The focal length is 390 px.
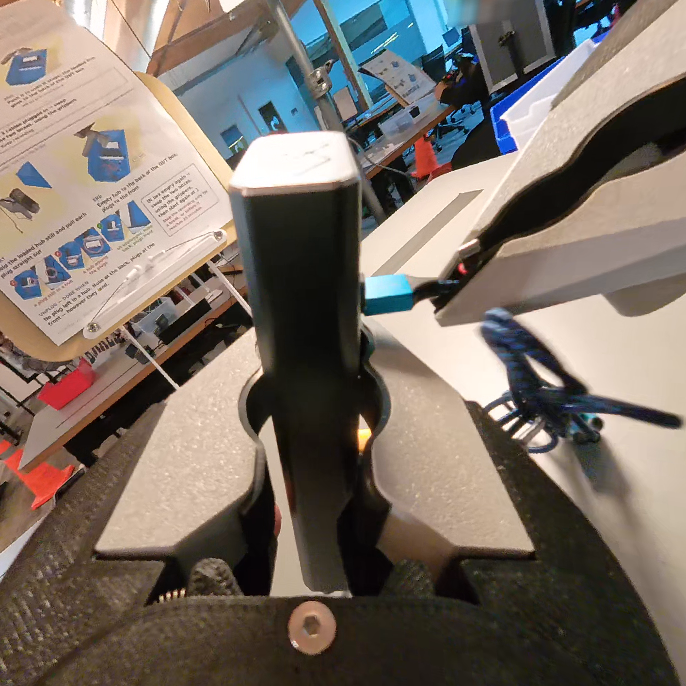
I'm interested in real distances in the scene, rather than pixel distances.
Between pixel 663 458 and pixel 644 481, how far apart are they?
1.6 cm

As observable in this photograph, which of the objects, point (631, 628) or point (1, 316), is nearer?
point (631, 628)

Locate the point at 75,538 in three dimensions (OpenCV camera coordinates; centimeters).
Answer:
(-4.5, 3.3, 6.0)

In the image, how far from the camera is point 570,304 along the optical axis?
317mm

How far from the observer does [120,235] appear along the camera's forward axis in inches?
18.20

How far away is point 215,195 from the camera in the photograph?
508 millimetres

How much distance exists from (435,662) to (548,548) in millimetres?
29

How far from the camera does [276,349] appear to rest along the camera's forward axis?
3.42 inches

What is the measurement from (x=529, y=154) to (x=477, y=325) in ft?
0.805

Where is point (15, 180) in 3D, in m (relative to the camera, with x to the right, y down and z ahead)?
(-0.371, -0.183, 0.421)

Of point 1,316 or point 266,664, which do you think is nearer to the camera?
point 266,664

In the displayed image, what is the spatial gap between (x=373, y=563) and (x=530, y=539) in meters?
0.117

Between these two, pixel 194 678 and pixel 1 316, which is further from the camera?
pixel 1 316

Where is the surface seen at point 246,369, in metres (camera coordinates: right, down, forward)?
(-0.027, 0.007, 0.103)

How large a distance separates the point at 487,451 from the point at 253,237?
0.064 meters

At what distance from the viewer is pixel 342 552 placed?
120 millimetres

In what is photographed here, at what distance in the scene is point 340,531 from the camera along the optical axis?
117mm

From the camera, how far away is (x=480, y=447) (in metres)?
0.083

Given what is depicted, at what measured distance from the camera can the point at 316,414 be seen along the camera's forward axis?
0.097 meters

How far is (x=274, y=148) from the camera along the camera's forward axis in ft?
0.281

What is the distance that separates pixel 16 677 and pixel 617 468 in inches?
9.37
